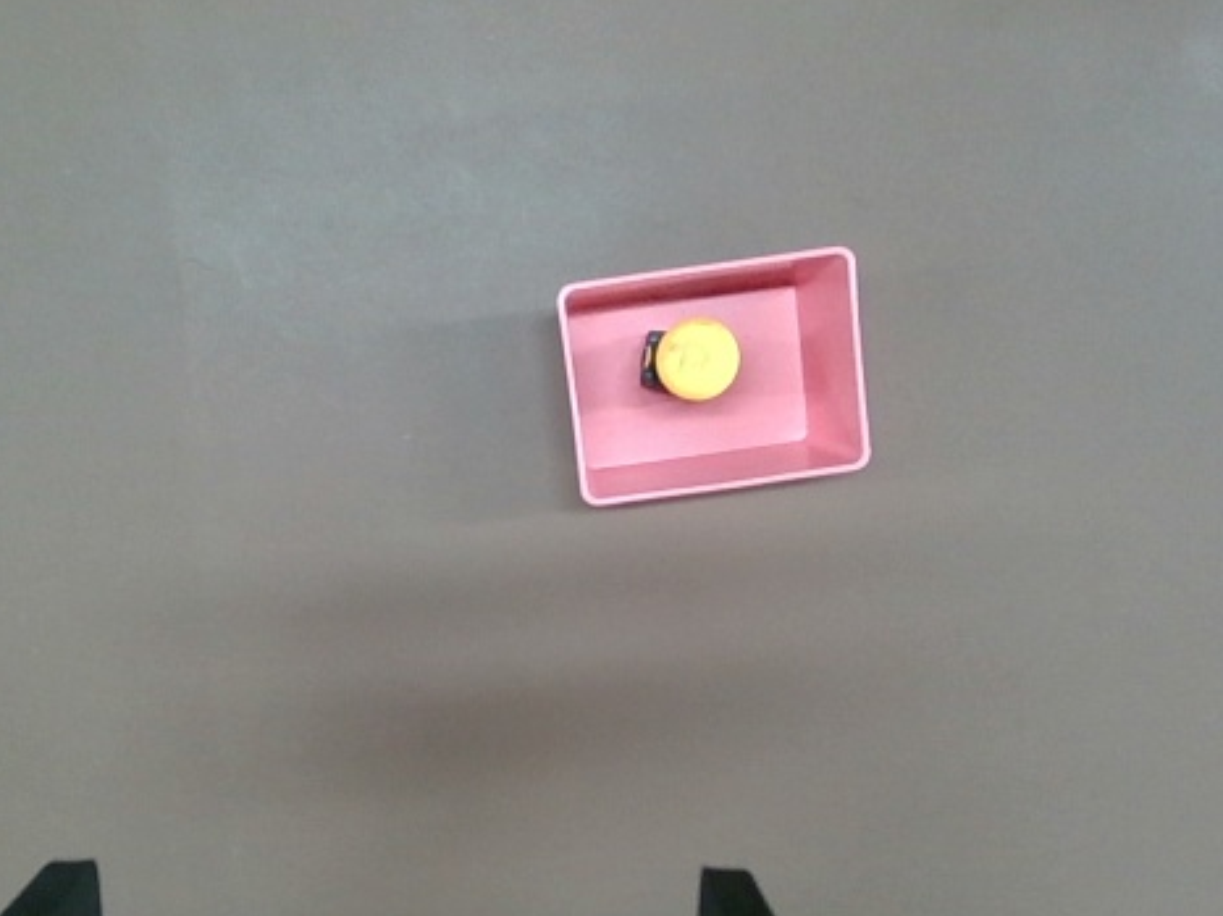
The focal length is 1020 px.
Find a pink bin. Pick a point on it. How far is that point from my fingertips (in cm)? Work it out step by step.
Where the fingertips would meet: pixel (409, 893), depth ≈ 16.4 cm
Pink bin: pixel (825, 389), depth ≈ 54.4 cm
Forward = object depth - fingertip depth = 54.4 - 16.4 = 38.0 cm
Right of the fingertips ≈ 19.8 cm
Down from the fingertips ≈ -13.2 cm
Straight-line distance = √(forward² + right² + down²) = √(38.0² + 19.8² + (-13.2)²) = 44.8 cm
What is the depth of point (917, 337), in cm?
56.1
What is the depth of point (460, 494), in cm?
57.6
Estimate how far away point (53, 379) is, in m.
0.566
